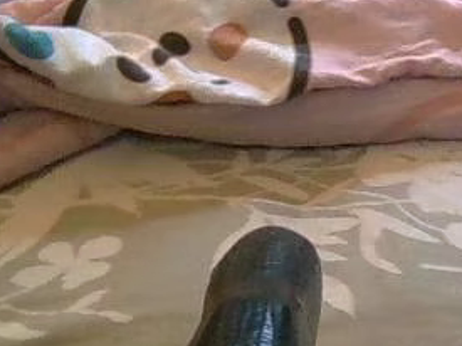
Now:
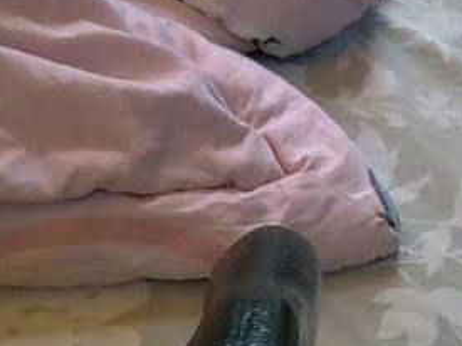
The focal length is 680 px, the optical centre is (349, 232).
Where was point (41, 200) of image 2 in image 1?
[460, 75]
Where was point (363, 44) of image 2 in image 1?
out of view
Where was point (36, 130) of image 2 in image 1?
[454, 36]
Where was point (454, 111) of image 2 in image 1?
out of view
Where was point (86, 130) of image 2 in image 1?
out of view
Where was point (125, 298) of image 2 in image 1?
out of view
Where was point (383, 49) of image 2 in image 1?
out of view
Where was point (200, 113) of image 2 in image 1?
out of view
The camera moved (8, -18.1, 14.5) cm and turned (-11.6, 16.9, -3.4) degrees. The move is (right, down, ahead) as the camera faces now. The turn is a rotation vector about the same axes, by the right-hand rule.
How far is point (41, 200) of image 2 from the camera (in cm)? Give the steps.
Match in image 1: (460, 75)
Lens distortion: small
Corrected for the turn = (460, 75) rotated by (11.6, -16.9, 3.4) degrees = (272, -77)
Shift in y = -77 - 200 = -277 px
Pixels from centre = -77 - 232 = -309 px
Depth = (focal length × move down - pixels from centre × move ahead) / shift = (680 × (-18.1) - (-309) × 14.5) / (-277) = (-12308 - (-4480.5)) / (-277) = -7827.5 / (-277) = 28.3 cm
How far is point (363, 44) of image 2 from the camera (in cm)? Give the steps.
Match in image 1: out of view, so can't triangulate
Depth ≈ 45.6 cm
